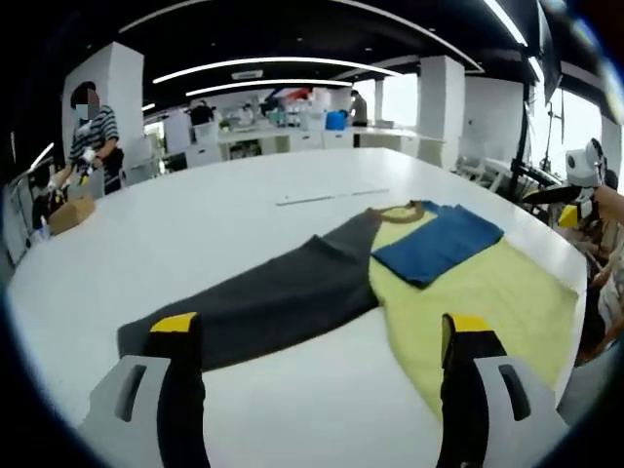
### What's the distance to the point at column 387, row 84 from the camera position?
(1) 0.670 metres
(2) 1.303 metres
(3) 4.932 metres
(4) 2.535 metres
(3)

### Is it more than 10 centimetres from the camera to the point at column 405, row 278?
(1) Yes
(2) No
(1)

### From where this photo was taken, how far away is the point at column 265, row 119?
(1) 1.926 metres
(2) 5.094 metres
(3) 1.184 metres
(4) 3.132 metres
(2)

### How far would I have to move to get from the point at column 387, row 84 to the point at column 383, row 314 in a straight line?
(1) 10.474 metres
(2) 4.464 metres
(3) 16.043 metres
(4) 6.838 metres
(4)

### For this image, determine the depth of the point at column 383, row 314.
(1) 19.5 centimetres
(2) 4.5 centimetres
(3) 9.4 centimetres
(1)

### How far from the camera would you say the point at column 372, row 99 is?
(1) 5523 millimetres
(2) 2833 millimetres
(1)

